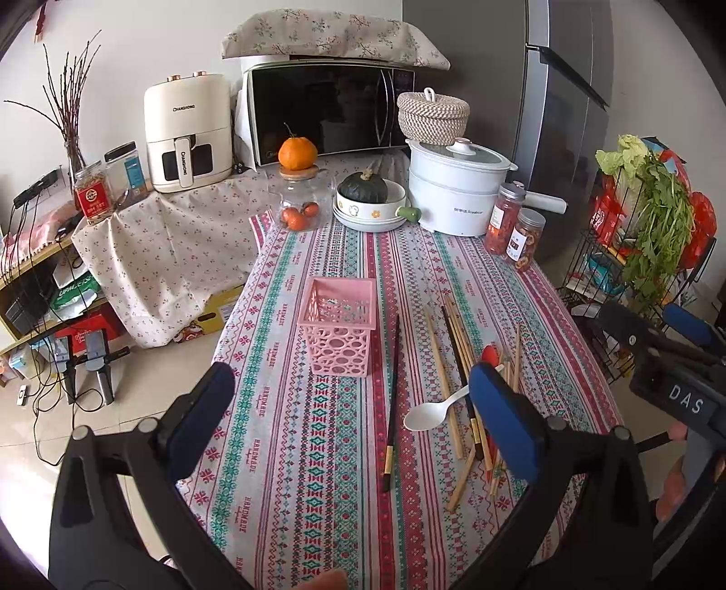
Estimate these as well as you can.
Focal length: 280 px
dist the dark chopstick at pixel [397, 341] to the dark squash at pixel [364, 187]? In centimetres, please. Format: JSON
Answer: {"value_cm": 31.7}
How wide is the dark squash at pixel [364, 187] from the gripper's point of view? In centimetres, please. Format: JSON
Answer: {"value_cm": 9.9}
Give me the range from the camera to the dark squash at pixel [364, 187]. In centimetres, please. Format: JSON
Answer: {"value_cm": 53.1}
